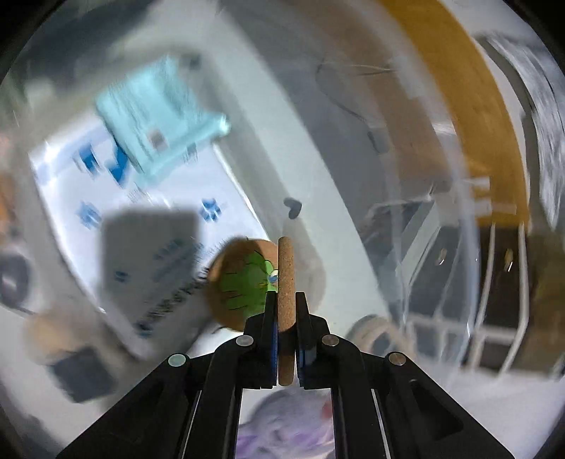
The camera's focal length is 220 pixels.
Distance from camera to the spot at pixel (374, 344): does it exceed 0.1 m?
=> Yes
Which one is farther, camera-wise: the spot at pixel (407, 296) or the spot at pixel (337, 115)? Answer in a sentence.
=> The spot at pixel (407, 296) is more distant.
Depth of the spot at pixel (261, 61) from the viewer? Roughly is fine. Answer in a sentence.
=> I'd say 0.24 m.
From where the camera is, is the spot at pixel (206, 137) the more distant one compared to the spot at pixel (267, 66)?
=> No
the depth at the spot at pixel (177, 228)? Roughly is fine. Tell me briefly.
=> About 0.18 m from the camera.
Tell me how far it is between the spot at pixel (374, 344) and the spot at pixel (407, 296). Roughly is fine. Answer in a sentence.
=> I'd say 0.16 m.
